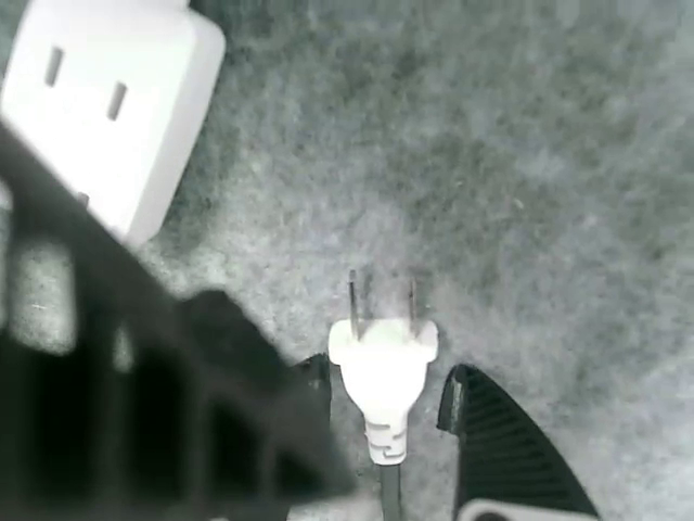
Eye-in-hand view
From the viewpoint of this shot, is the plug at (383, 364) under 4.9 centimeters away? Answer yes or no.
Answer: No.
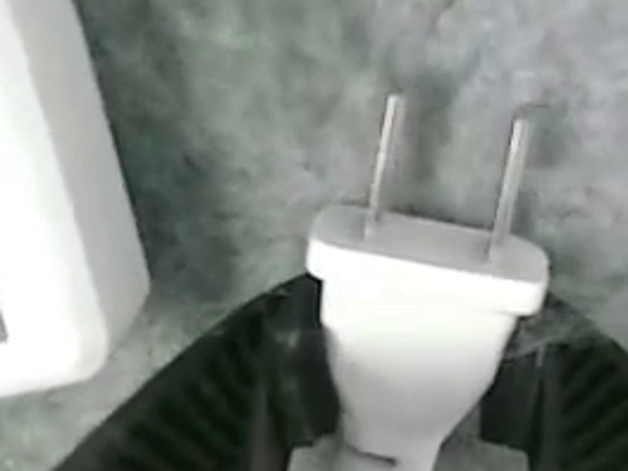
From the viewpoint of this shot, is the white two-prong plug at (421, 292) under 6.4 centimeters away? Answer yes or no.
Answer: No.
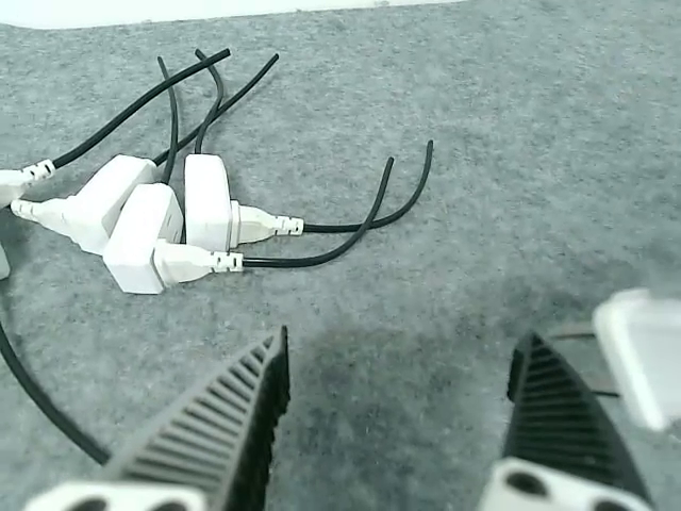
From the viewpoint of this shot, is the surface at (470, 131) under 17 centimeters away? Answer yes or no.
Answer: No.
